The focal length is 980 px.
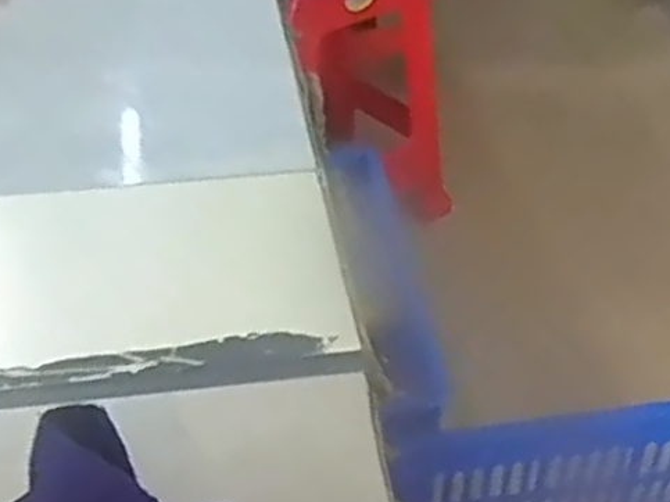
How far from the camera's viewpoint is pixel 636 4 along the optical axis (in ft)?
8.42

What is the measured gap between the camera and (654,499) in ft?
3.12

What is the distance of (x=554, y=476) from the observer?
3.031 feet

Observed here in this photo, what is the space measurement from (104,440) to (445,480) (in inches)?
23.81

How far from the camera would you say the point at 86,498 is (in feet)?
1.07

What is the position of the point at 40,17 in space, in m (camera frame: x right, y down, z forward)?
(-0.195, -0.154, 0.686)

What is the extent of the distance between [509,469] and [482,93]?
174.6 cm

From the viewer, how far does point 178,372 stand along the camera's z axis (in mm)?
410

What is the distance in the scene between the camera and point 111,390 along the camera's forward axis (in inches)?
15.80

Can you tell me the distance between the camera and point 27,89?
2.025 feet

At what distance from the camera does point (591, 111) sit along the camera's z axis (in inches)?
87.56

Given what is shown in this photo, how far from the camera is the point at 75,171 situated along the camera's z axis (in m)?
0.54

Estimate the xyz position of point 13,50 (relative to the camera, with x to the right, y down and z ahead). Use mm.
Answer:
(-203, -125, 651)

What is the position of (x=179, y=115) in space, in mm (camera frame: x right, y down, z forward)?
(-88, -76, 578)
